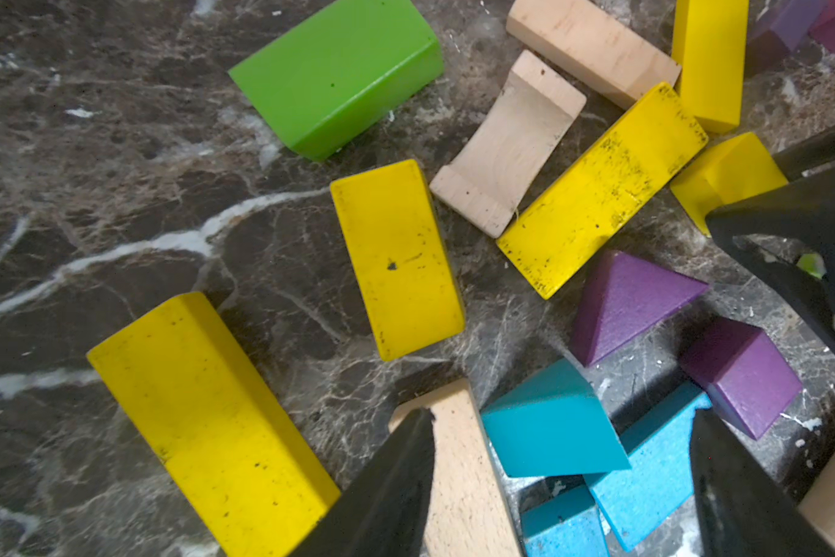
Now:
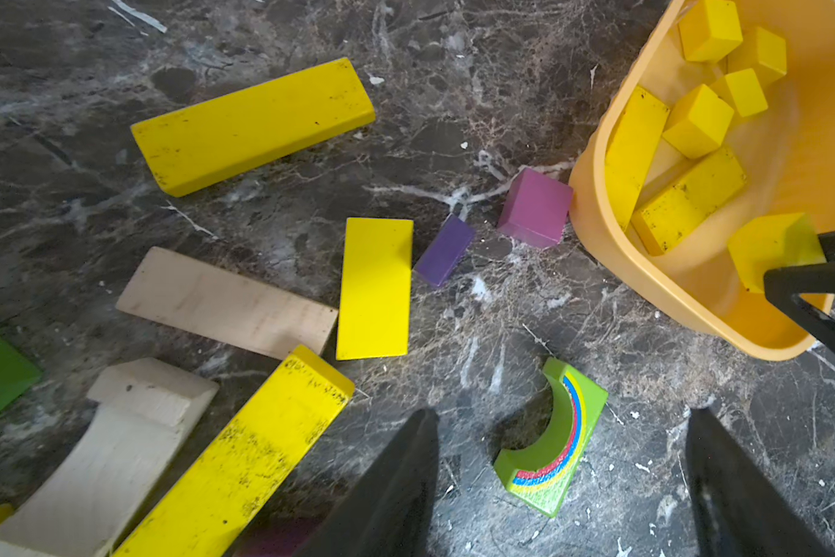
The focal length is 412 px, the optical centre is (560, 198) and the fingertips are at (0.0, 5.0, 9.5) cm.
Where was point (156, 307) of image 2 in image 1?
[540, 21]
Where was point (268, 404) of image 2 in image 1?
[641, 124]
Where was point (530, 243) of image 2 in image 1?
out of view
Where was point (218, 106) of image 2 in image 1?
out of view
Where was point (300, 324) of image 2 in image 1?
[652, 68]
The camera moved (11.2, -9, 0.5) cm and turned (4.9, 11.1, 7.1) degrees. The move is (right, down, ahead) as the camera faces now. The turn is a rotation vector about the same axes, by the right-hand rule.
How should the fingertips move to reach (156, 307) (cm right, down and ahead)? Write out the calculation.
Same point in image 1: (540, 21)
Lens distortion: small
With the camera's turn undone = (540, 21) rotated by (-4.9, -11.1, -7.1) degrees = (440, 65)
Disparity in x = 440 - 156 = 284 px
Pixels from centre = 440 - 560 = -120 px
Depth = (focal length × move right - pixels from centre × move ahead) / disparity = (412 × 11.2 - (-120) × 0.5) / 284 = (4614.4 - (-60)) / 284 = 4674.4 / 284 = 16.5 cm
Right of the camera ≈ -16.2 cm
Down from the camera ≈ 4.1 cm
From the fingertips = (right, down, depth) - fingertips = (-16.2, 4.1, 16.5) - (0.0, 5.0, 9.5) = (-16.2, -0.9, 7.0) cm
Between the fingers? no
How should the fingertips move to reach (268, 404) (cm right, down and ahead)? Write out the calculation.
Same point in image 1: (641, 124)
Lens distortion: small
With the camera's turn undone = (641, 124) rotated by (-4.9, -11.1, -7.1) degrees = (553, 157)
Disparity in x = 553 - 268 = 285 px
Pixels from centre = 553 - 560 = -7 px
Depth = (focal length × move right - pixels from centre × move ahead) / disparity = (412 × 11.2 - (-7) × 0.5) / 285 = (4614.4 - (-3.5)) / 285 = 4617.9 / 285 = 16.2 cm
Right of the camera ≈ -11.5 cm
Down from the camera ≈ 7.6 cm
From the fingertips = (right, down, depth) - fingertips = (-11.5, 7.6, 16.2) - (0.0, 5.0, 9.5) = (-11.5, 2.6, 6.7) cm
Between the fingers? no
